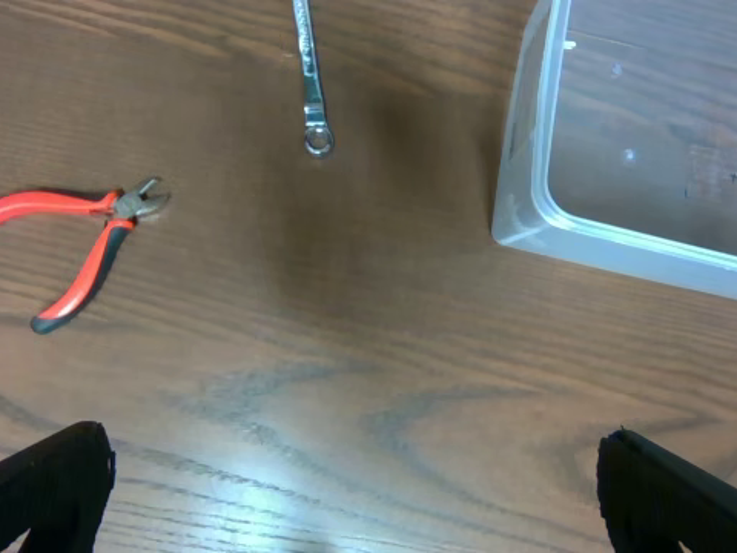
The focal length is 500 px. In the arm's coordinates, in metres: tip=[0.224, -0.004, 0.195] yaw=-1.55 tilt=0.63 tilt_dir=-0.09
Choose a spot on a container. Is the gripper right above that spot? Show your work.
Container: at (671, 183)
Where the gripper would land: (325, 391)
Offset right in the picture ≈ 0.228 m
Offset up in the picture ≈ 0.136 m
Picture right, in the arm's axes = (cos(yaw), sin(yaw)) = (cos(-1.55), sin(-1.55)) = (0.021, -1.000)
Picture up, in the arm's axes = (-sin(yaw), cos(yaw)) = (1.000, 0.021)
Move = offset right × picture right + offset up × picture up = 0.228 × (0.021, -1.000) + 0.136 × (1.000, 0.021) = (0.141, -0.225) m
Goal = tip + move = (0.224, -0.004) + (0.141, -0.225) = (0.365, -0.229) m
Length of the move = √(0.141² + (-0.225)²) = 0.266 m
Lined up (within 0.02 m)? 0.266 ≥ 0.02, so no
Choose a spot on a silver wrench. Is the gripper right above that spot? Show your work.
Silver wrench: at (317, 125)
Where the gripper would land: (325, 391)
Offset right in the picture ≈ -0.009 m
Offset up in the picture ≈ 0.165 m
Picture right, in the arm's axes = (cos(yaw), sin(yaw)) = (cos(-1.55), sin(-1.55)) = (0.021, -1.000)
Picture up, in the arm's axes = (-sin(yaw), cos(yaw)) = (1.000, 0.021)
Move = offset right × picture right + offset up × picture up = -0.009 × (0.021, -1.000) + 0.165 × (1.000, 0.021) = (0.165, 0.012) m
Goal = tip + move = (0.224, -0.004) + (0.165, 0.012) = (0.389, 0.008) m
Length of the move = √(0.165² + 0.012²) = 0.165 m
Lined up (within 0.02 m)? 0.165 ≥ 0.02, so no
